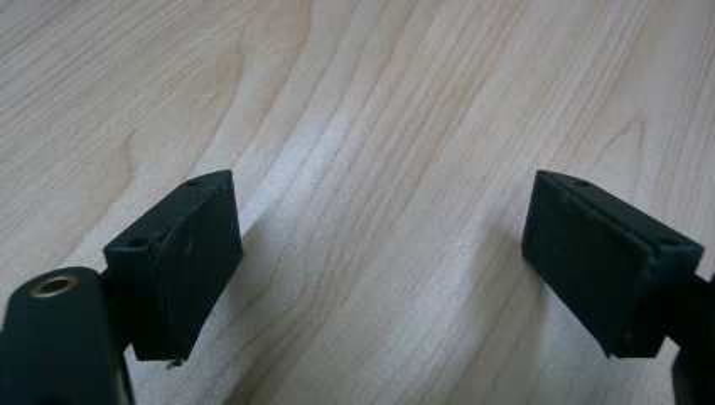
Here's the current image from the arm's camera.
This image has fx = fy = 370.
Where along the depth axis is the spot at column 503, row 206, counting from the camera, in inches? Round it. approx. 4 inches
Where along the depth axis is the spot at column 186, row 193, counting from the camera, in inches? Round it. approx. 3 inches
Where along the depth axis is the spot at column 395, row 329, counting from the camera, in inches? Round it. approx. 4 inches
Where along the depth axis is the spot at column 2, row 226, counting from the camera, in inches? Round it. approx. 4 inches
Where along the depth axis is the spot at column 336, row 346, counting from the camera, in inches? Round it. approx. 4 inches
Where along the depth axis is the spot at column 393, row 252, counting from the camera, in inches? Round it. approx. 4 inches
